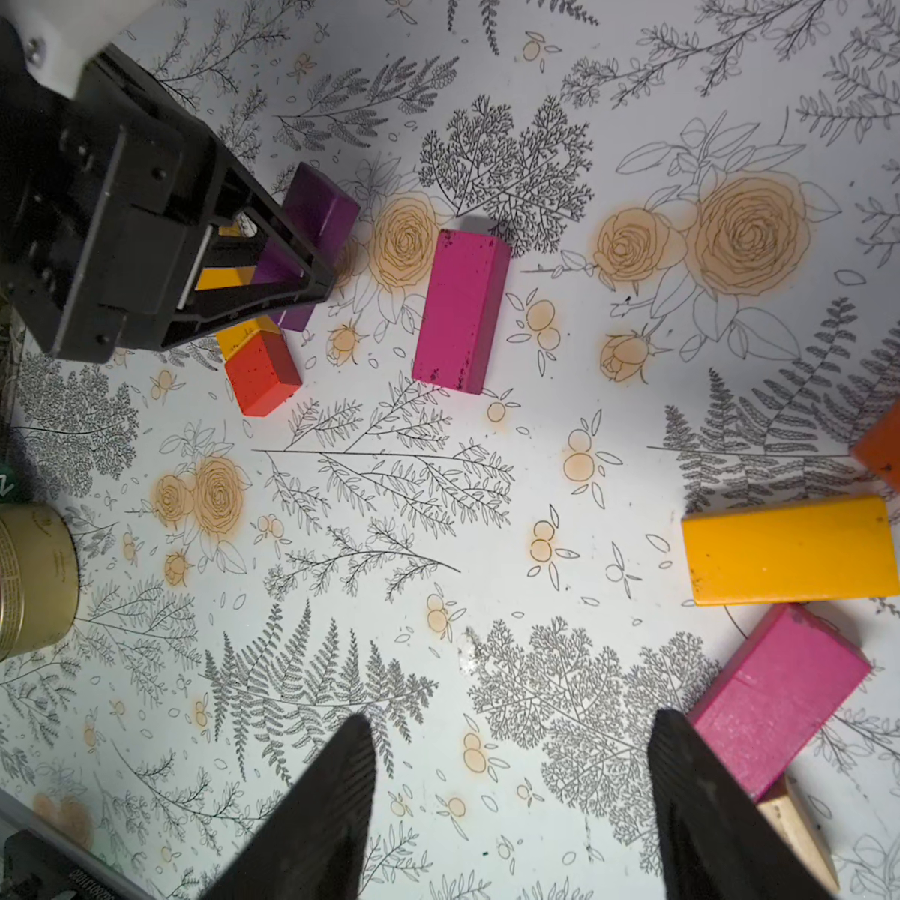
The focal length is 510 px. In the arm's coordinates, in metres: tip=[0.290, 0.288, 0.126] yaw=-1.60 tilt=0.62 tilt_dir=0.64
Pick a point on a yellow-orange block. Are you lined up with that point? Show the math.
Yellow-orange block: at (798, 551)
Going straight down, the gripper lands at: (627, 593)
Error right in the image ≈ 0.057 m
Error up in the image ≈ 0.022 m
Image right, in the arm's axes = (cos(yaw), sin(yaw)) = (cos(-1.60), sin(-1.60)) = (-0.029, -1.000)
Image up, in the arm's axes = (-sin(yaw), cos(yaw)) = (1.000, -0.029)
Move = error right × image right + error up × image up = 0.057 × (-0.029, -1.000) + 0.022 × (1.000, -0.029) = (0.020, -0.058) m
Goal = tip + move = (0.290, 0.288) + (0.020, -0.058) = (0.310, 0.230) m
Length of the move = √(0.020² + (-0.058)²) = 0.061 m
Lined up (within 0.02 m)? 0.061 ≥ 0.02, so no
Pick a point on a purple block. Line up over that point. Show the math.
Purple block: at (318, 208)
Going straight down, the gripper lands at: (627, 593)
Error right in the image ≈ -0.118 m
Error up in the image ≈ 0.146 m
Image right, in the arm's axes = (cos(yaw), sin(yaw)) = (cos(-1.60), sin(-1.60)) = (-0.029, -1.000)
Image up, in the arm's axes = (-sin(yaw), cos(yaw)) = (1.000, -0.029)
Move = error right × image right + error up × image up = -0.118 × (-0.029, -1.000) + 0.146 × (1.000, -0.029) = (0.149, 0.114) m
Goal = tip + move = (0.290, 0.288) + (0.149, 0.114) = (0.439, 0.402) m
Length of the move = √(0.149² + 0.114²) = 0.188 m
Already lined up (within 0.02 m)? 0.188 ≥ 0.02, so no
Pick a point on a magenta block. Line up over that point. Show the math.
Magenta block: at (793, 673)
Going straight down, the gripper lands at: (627, 593)
Error right in the image ≈ 0.056 m
Error up in the image ≈ -0.015 m
Image right, in the arm's axes = (cos(yaw), sin(yaw)) = (cos(-1.60), sin(-1.60)) = (-0.029, -1.000)
Image up, in the arm's axes = (-sin(yaw), cos(yaw)) = (1.000, -0.029)
Move = error right × image right + error up × image up = 0.056 × (-0.029, -1.000) + (-0.015) × (1.000, -0.029) = (-0.017, -0.056) m
Goal = tip + move = (0.290, 0.288) + (-0.017, -0.056) = (0.273, 0.232) m
Length of the move = √((-0.017)² + (-0.056)²) = 0.059 m
Already lined up (within 0.02 m)? 0.059 ≥ 0.02, so no
